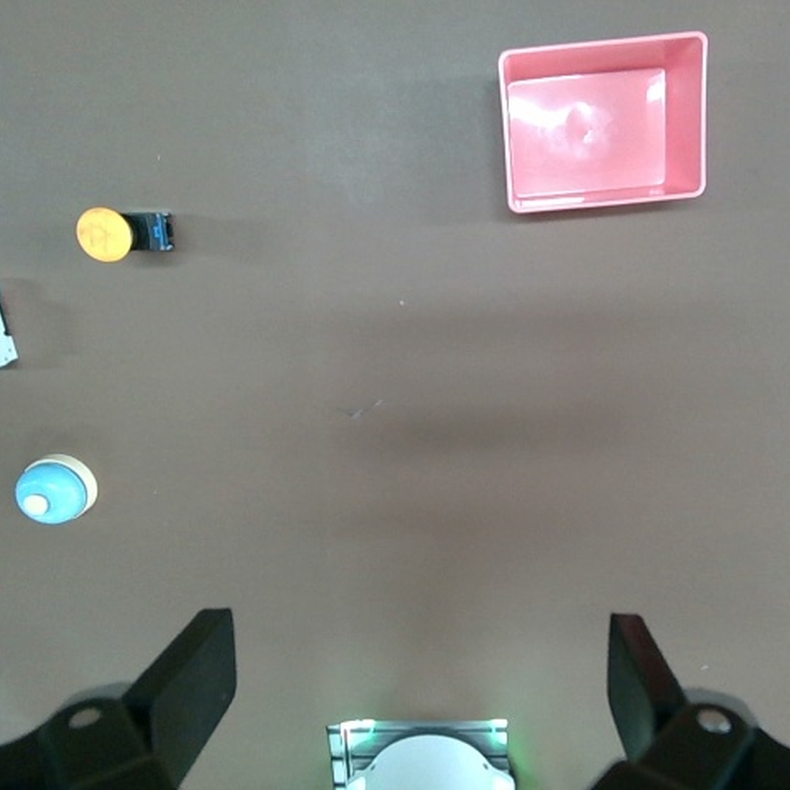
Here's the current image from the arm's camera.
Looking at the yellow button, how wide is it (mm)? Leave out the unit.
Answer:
38
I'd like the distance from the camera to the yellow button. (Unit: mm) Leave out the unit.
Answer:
462
